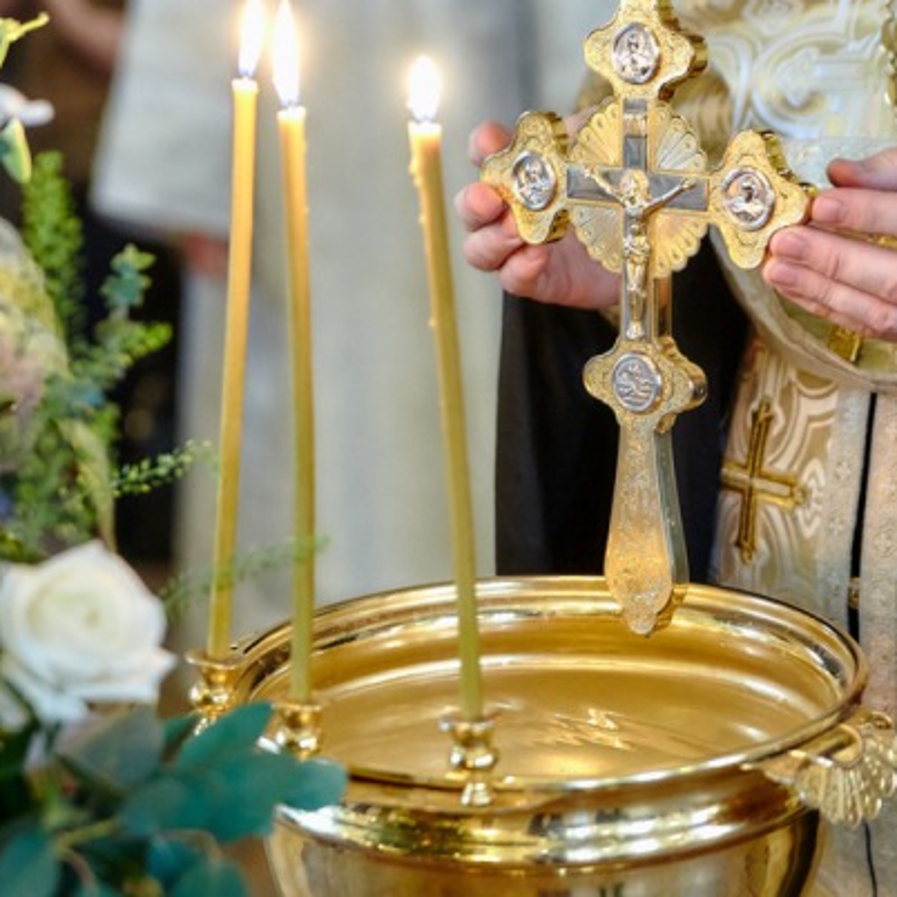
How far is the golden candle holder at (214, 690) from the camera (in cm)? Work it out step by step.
Opposite edges: (199, 650), (199, 731)
Physical size ≈ 4.0 cm
Size in the image = 731 − 650 = 81 px
Focal length ≈ 3910 px
Distance = focal length × physical size ÷ size in the image = 3910 × 4.0 ÷ 81 = 193.1 cm
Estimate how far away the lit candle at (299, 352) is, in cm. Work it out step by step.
Opposite edges: (286, 0), (308, 701)
Physical size ≈ 32.9 cm
Size in the image = √((308 − 286)² + (701 − 0)²) = 701 px
Distance = focal length × physical size ÷ size in the image = 3910 × 32.9 ÷ 701 = 183.5 cm
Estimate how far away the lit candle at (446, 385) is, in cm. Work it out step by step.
Opposite edges: (421, 54), (472, 719)
Physical size ≈ 31.1 cm
Size in the image = √((472 − 421)² + (719 − 54)²) = 667 px
Distance = focal length × physical size ÷ size in the image = 3910 × 31.1 ÷ 667 = 182.3 cm
